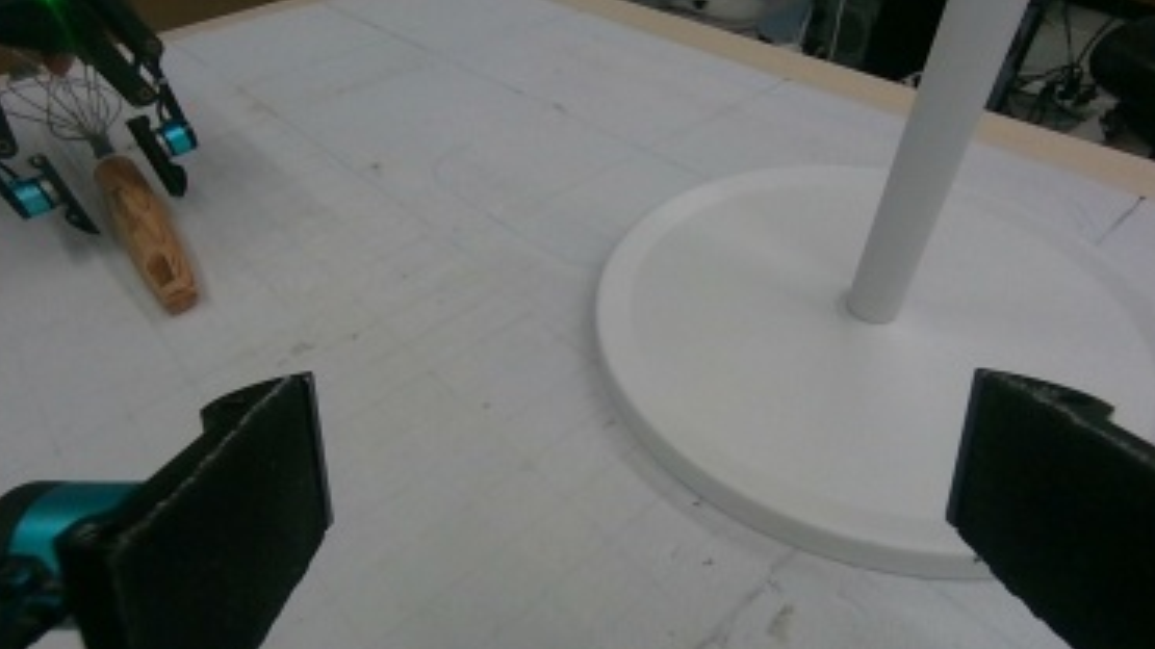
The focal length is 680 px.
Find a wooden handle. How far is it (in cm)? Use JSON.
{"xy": [145, 229], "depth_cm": 30.5}
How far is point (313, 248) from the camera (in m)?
0.32
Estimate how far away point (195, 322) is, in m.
0.28
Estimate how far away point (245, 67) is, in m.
0.48
